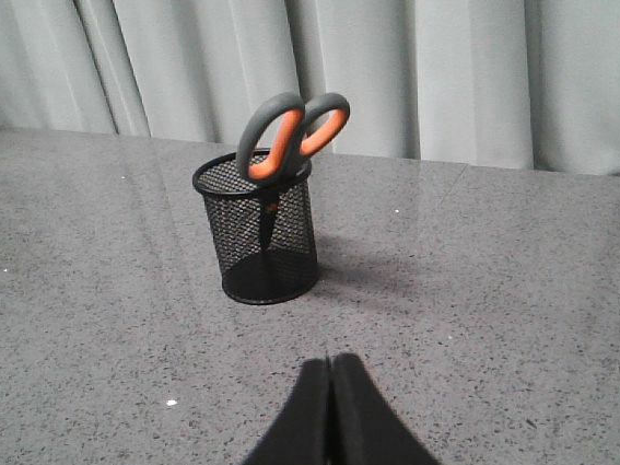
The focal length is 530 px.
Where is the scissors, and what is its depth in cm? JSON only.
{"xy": [293, 148], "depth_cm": 34.3}
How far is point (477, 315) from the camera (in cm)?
37.9
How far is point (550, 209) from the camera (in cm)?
50.5
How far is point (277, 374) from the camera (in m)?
0.35
